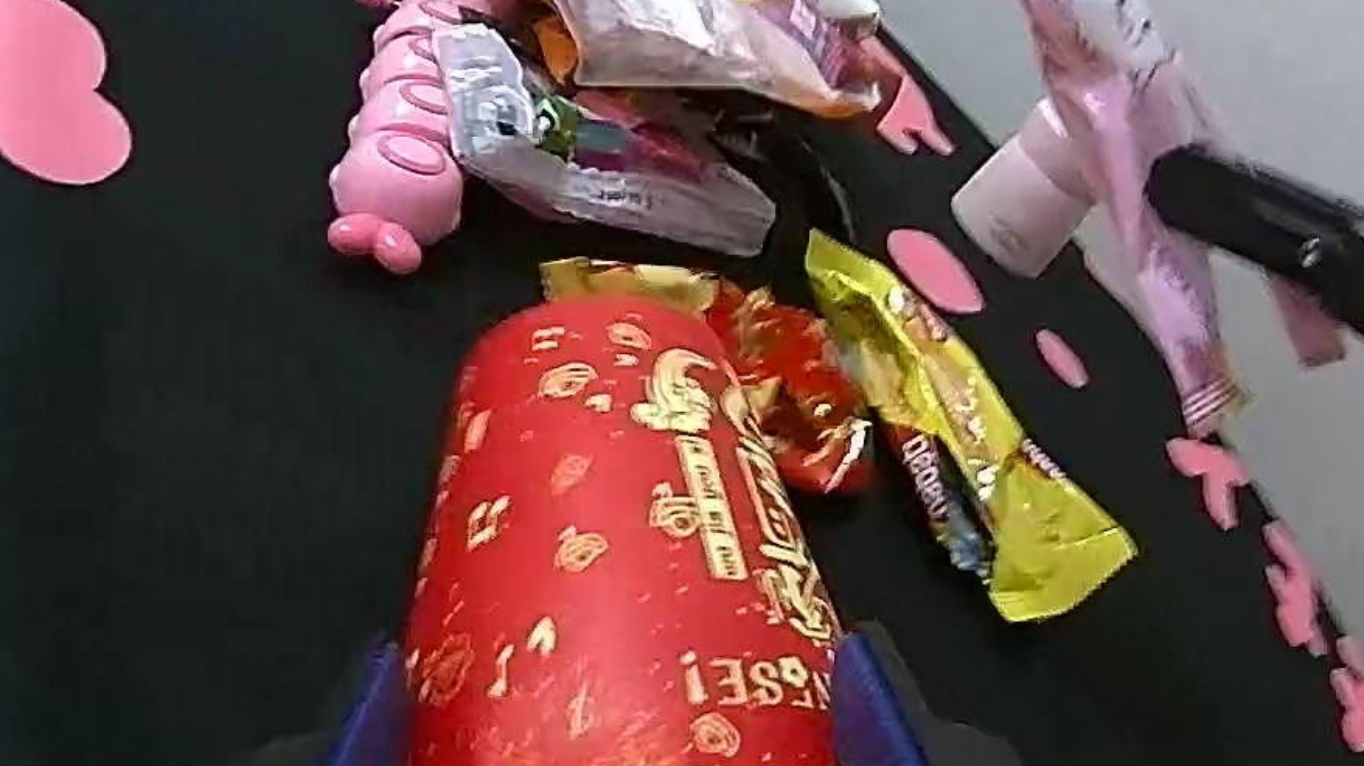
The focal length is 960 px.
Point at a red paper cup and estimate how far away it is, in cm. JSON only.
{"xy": [620, 586], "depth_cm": 12.3}
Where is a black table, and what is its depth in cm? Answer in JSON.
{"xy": [84, 396], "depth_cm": 16.0}
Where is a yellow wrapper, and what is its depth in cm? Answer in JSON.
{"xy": [970, 443], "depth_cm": 25.2}
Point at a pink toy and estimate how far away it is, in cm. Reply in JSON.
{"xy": [418, 125], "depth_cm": 22.0}
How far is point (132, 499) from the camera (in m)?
0.153
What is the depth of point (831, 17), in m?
0.339
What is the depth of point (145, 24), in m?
0.235
